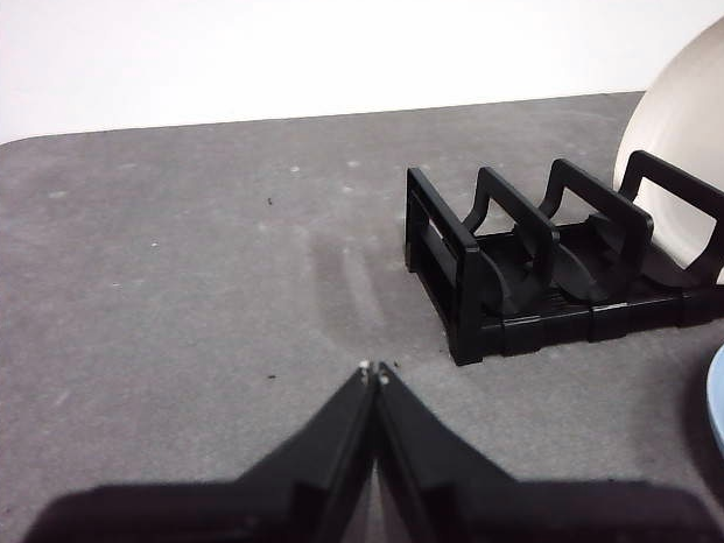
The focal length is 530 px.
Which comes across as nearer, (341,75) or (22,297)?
(22,297)

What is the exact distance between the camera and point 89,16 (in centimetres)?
65.1

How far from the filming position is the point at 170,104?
718mm

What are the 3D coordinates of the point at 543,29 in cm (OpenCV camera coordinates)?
(25.8, -34.4, 75.1)

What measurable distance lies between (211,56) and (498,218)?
454 mm

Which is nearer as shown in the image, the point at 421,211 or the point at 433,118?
the point at 421,211

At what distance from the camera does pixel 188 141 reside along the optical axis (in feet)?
2.176

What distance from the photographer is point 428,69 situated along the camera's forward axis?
753 mm

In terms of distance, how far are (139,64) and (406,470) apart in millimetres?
733

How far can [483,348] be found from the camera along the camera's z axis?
30.5 cm

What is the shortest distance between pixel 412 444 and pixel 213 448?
0.653 feet

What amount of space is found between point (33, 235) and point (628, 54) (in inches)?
32.05

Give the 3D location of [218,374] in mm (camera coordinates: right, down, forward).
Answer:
(-82, 59, 305)

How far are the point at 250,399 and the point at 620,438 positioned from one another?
0.190 m

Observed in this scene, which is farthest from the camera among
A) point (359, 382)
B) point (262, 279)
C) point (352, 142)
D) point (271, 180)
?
point (352, 142)

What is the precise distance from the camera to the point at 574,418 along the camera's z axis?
270 mm

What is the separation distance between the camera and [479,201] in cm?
37.9

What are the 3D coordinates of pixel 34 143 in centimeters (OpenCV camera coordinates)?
(-41.0, -16.0, 67.5)

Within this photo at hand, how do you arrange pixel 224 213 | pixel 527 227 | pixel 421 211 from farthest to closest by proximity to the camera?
pixel 224 213, pixel 421 211, pixel 527 227

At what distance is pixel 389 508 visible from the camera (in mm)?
102

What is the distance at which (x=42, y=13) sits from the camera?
0.640 metres

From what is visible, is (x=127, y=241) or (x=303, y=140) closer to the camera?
(x=127, y=241)

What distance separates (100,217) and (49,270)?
93 millimetres
